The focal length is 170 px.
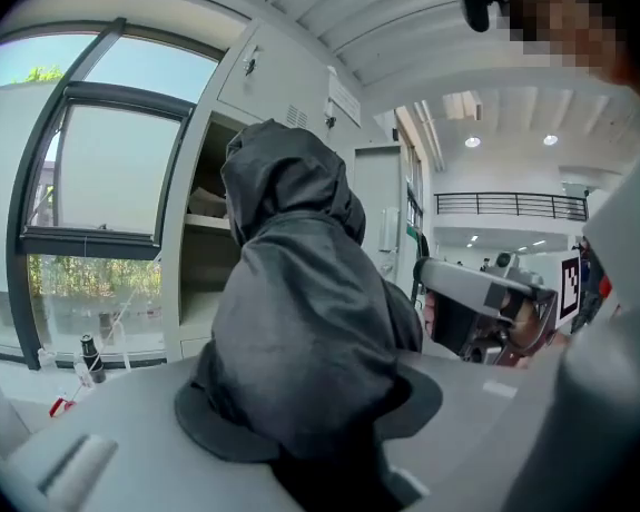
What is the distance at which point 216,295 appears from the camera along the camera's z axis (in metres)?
0.464

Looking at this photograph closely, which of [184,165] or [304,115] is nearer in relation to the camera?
[184,165]

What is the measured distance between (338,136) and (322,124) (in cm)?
8.6

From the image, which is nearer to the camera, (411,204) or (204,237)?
(204,237)

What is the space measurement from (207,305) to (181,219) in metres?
0.236

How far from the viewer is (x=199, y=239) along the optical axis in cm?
56.2

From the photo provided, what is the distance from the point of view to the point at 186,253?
1.714ft

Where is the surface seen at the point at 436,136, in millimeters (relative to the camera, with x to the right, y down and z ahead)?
(3547, -3628, 3914)

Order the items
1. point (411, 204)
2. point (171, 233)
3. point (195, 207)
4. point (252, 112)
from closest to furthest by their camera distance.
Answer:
point (171, 233) < point (252, 112) < point (195, 207) < point (411, 204)

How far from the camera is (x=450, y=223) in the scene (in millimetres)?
4949

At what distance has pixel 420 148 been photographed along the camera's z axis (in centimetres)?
431.5

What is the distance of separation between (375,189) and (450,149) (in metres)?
6.893

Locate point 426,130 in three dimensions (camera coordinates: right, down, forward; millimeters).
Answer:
(3095, -3618, 3769)

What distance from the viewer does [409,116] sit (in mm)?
3260

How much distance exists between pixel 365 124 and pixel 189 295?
38.27 inches

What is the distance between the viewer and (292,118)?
0.378 meters

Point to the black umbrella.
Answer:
(298, 311)

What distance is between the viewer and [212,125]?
0.273m
